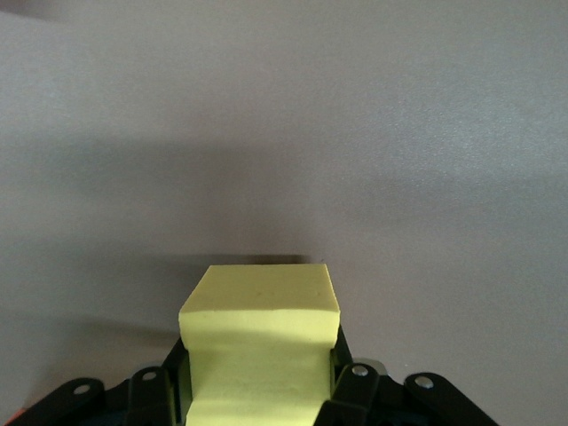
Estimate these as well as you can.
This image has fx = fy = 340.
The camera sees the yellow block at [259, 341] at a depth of 129 mm.
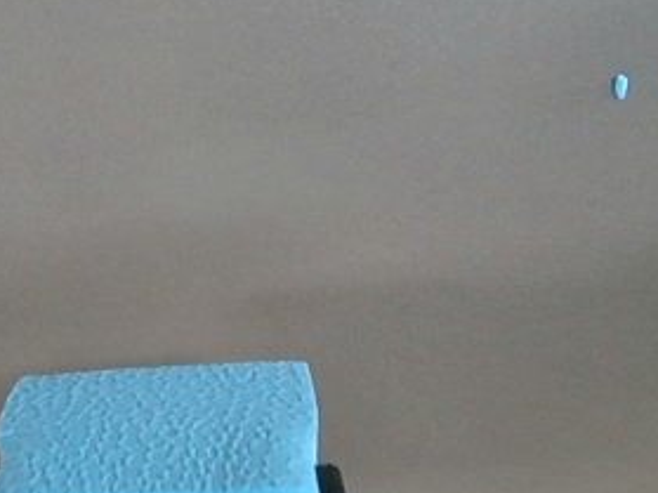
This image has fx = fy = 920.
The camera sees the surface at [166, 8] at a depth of 241 mm.
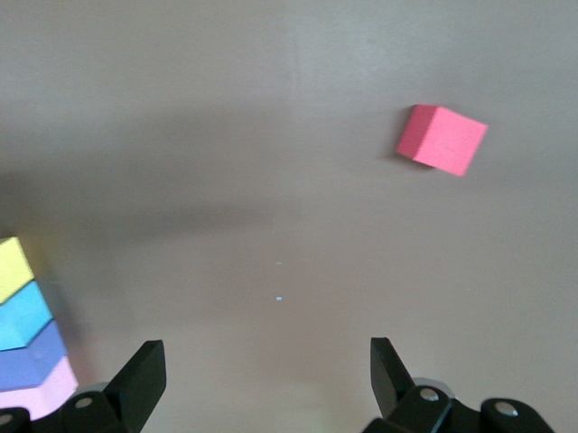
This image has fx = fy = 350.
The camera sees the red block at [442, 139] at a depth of 371 mm.
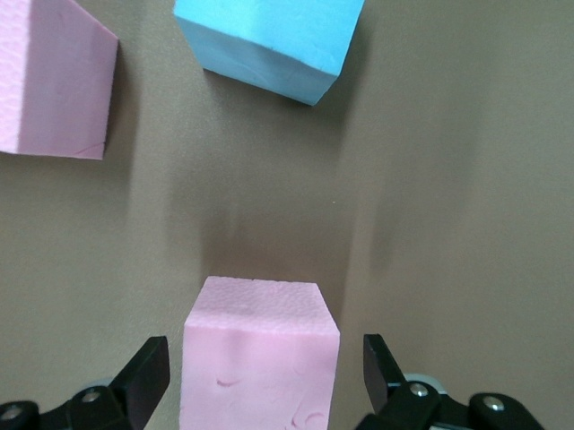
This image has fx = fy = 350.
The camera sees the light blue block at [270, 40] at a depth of 117 mm.
